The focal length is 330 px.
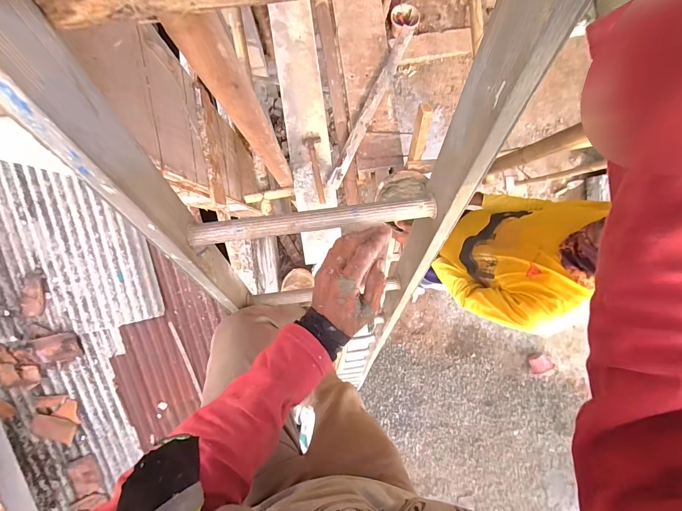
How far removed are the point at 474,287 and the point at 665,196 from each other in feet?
3.425

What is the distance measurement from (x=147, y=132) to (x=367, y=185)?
98.1 centimetres

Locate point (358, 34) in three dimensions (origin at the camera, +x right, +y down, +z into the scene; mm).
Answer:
(77, -994, 1490)

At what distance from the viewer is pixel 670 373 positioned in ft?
0.556

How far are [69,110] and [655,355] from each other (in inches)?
16.07

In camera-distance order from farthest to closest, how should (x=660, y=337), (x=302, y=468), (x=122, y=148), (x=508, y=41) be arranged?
(x=302, y=468)
(x=122, y=148)
(x=508, y=41)
(x=660, y=337)

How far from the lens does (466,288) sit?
116.0 centimetres

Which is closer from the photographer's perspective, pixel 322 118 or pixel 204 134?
pixel 204 134

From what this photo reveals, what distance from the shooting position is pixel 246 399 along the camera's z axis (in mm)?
354

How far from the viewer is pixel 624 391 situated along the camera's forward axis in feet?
0.623

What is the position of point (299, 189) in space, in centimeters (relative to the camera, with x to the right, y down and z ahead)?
(-18.8, -30.1, 150.3)

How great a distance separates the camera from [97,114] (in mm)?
283

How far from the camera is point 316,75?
4.824 ft

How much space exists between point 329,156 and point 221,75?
101.6cm

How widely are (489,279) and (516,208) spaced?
0.996ft

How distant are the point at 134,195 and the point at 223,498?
321mm

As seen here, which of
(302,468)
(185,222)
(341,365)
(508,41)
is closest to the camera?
(508,41)

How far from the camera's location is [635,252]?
0.172 m

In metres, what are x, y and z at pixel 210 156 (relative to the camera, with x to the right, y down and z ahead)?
(-0.461, -0.350, 1.169)

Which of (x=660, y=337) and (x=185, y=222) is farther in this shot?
(x=185, y=222)

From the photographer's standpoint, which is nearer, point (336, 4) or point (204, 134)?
point (204, 134)

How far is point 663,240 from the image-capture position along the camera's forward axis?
16.0 centimetres

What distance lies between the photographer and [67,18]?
0.241 metres
